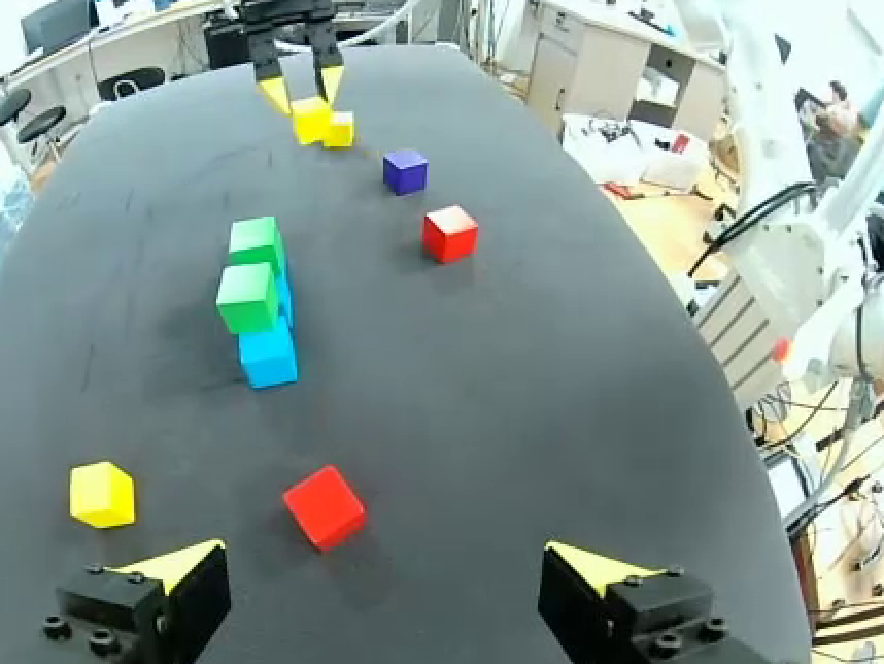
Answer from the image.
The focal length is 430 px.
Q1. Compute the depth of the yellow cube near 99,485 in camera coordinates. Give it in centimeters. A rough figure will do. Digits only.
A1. 20

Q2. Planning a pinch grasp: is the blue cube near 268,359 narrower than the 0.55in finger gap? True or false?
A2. false

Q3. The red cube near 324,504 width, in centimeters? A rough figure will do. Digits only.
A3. 3

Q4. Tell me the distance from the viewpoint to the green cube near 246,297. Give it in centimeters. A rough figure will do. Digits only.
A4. 23

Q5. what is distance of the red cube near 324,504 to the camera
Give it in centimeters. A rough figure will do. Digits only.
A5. 21

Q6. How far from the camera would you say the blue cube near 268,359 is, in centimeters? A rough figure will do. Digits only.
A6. 25

